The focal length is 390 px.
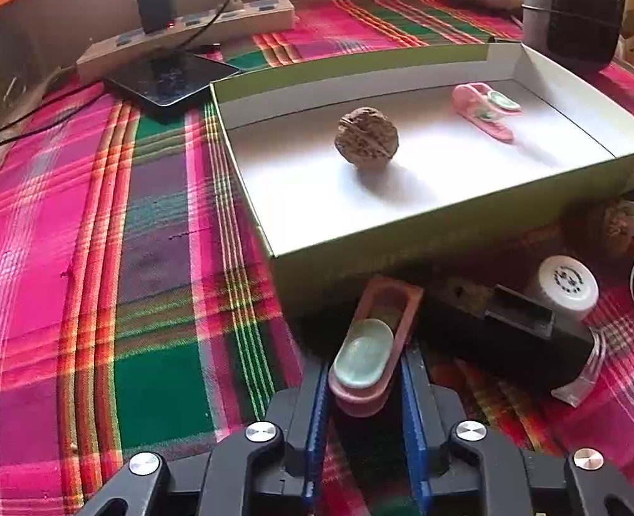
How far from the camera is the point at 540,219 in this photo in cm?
15.4

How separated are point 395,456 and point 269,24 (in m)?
0.418

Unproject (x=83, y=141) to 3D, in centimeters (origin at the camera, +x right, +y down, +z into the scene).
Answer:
(-18.3, -8.8, 25.1)

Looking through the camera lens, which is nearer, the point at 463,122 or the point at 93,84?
the point at 463,122

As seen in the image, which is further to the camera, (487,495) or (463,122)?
(463,122)

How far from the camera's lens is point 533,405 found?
11.2 cm

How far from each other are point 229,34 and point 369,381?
1.306 feet

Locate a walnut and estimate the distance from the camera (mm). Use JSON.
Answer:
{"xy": [367, 141], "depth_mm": 179}

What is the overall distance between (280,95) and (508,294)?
181 mm

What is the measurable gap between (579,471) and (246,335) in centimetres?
11.7

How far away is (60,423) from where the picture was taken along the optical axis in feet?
0.389

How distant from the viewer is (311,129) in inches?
8.81

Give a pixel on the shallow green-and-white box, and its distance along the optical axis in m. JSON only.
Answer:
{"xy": [426, 235], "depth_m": 0.134}

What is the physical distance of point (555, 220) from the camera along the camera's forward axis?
15.9 centimetres

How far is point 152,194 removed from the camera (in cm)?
19.9

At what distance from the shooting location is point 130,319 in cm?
14.8

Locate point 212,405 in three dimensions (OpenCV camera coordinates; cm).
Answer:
(-3.7, 5.1, 12.4)

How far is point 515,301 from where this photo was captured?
0.381 ft

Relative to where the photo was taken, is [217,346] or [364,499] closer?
[364,499]

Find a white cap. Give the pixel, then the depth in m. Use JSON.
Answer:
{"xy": [564, 282], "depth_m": 0.123}
